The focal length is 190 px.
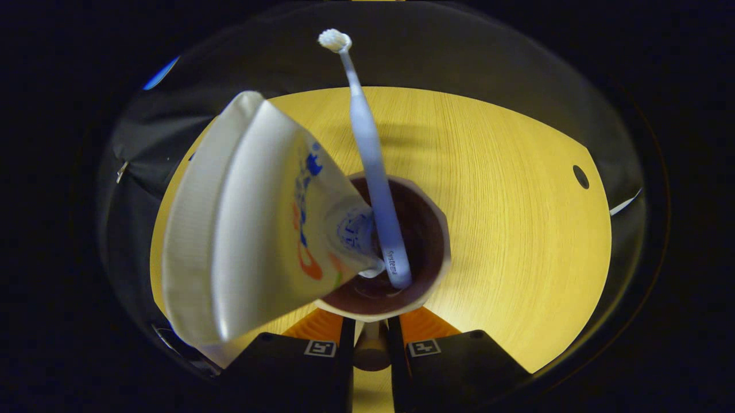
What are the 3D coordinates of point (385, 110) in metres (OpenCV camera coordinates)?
(0.028, -0.181, 0.253)

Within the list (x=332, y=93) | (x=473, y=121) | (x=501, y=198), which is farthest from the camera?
(x=332, y=93)

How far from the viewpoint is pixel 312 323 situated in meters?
0.08

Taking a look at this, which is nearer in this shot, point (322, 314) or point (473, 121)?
point (322, 314)

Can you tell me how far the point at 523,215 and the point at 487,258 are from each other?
8.3cm

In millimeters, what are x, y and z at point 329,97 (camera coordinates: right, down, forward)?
(-75, -250, 289)

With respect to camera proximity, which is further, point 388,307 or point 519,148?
point 519,148

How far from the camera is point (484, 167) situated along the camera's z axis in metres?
0.20

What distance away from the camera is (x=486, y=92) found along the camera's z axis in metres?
0.22

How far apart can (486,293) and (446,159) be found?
183mm

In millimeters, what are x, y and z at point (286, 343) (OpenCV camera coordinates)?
(-37, 68, 57)

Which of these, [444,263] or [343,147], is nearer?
[444,263]

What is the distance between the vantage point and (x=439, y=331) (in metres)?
0.07

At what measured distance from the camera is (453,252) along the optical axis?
169mm

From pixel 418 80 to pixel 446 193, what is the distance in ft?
0.84

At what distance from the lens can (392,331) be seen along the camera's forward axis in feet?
0.25

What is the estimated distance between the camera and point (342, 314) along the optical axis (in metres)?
0.07

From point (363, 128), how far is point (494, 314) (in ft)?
0.74

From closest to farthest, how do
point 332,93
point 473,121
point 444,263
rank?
point 444,263 < point 473,121 < point 332,93

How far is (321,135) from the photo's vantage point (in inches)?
9.82

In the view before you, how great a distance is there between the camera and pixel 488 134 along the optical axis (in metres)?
0.21

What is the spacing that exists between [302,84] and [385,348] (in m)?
0.47

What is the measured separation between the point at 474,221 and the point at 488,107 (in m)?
0.26
